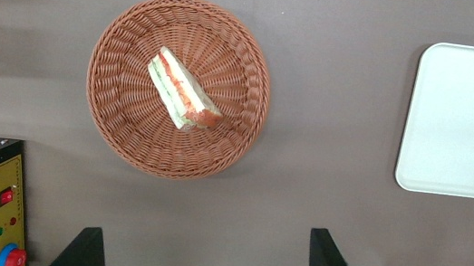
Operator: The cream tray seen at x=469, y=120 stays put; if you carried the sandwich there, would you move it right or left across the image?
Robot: right
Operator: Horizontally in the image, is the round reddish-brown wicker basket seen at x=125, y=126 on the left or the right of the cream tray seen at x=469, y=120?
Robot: left
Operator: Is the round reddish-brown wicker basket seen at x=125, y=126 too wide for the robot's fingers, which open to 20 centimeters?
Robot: yep
